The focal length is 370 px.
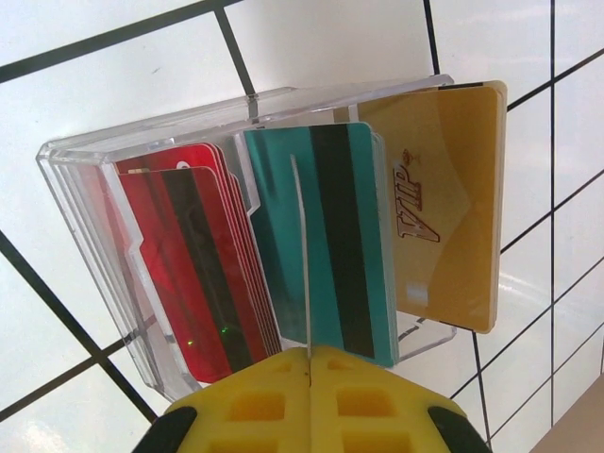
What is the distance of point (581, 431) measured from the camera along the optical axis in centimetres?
45.6

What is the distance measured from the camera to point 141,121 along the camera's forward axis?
0.129 meters

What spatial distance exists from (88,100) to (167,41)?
0.109 feet

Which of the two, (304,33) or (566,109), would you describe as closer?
(304,33)

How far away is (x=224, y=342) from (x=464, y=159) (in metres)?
0.095

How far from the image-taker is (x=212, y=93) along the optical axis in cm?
14.0

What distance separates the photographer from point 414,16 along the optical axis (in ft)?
0.569

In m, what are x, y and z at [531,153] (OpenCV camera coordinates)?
(0.157, -0.052, 0.251)

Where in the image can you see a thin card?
(307, 256)

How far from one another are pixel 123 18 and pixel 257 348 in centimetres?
11.6

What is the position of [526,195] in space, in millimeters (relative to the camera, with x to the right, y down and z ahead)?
(159, -25, 262)

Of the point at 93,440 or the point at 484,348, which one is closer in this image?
the point at 93,440

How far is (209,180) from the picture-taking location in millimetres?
99

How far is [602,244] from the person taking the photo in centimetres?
35.1

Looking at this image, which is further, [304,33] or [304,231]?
[304,33]

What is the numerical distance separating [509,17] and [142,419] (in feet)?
0.908

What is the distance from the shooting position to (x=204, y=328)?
12.0 cm

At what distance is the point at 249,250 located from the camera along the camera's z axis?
109mm
